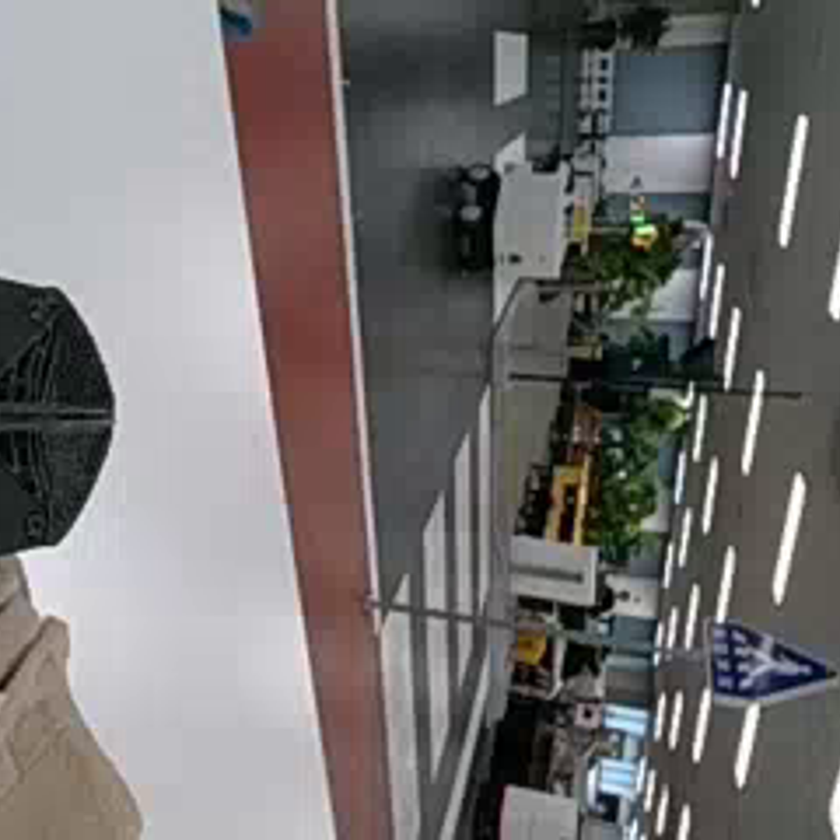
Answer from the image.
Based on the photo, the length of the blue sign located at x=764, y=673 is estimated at 1.5 feet.
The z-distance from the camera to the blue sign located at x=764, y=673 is 9.8 feet.
